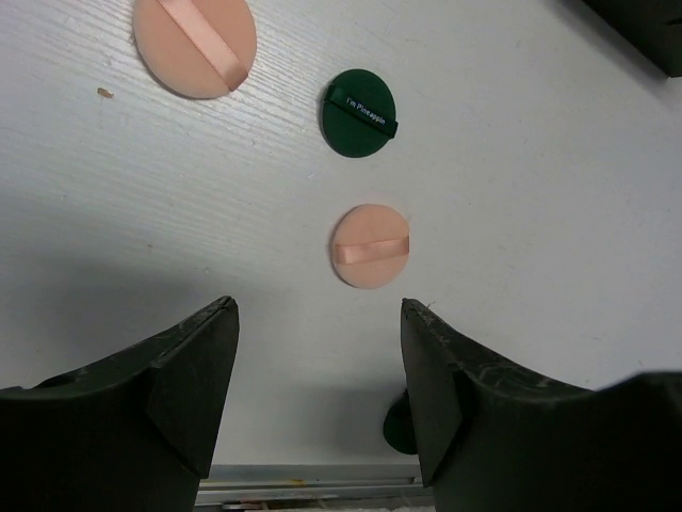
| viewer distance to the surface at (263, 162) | 24.6 centimetres. |
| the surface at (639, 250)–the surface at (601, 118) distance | 16.9 centimetres. |
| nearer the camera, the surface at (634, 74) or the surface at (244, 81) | The surface at (244, 81). |
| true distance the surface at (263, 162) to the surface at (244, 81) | 4.5 centimetres. |
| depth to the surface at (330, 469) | 33.6 centimetres. |
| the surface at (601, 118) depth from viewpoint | 36.4 centimetres. |
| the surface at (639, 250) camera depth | 44.6 centimetres. |
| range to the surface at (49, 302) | 21.7 centimetres. |
